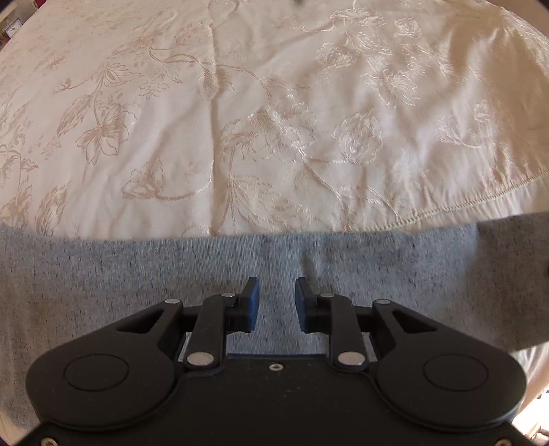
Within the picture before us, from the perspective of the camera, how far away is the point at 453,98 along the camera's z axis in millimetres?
267

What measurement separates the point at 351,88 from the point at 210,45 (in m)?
0.19

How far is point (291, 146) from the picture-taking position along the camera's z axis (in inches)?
9.42

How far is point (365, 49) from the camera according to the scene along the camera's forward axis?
0.926 ft

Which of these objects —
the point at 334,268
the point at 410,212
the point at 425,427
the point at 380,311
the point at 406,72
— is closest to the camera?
the point at 425,427

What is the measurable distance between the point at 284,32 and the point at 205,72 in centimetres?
13.2

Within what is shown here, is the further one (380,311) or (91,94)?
(91,94)

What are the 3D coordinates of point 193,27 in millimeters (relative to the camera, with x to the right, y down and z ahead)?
(-130, -301, 277)

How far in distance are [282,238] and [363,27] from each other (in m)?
0.36

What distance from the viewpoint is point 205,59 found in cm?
26.1

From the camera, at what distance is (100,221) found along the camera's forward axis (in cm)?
20.9

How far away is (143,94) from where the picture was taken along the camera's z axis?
0.806ft

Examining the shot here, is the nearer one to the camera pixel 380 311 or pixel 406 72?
pixel 380 311

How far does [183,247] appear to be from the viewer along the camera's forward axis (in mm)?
186

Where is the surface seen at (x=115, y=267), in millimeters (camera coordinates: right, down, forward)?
(-131, 30, 173)

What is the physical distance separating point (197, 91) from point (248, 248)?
19.3cm

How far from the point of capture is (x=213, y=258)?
0.616 ft

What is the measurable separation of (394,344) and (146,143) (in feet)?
0.89

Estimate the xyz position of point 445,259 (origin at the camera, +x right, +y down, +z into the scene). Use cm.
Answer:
(15.4, 2.7, 20.0)

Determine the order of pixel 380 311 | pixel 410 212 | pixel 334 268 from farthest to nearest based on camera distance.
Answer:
pixel 410 212 > pixel 334 268 > pixel 380 311

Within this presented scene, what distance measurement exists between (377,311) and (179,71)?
12.77 inches

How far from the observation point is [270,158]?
235 mm

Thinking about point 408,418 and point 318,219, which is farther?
point 318,219
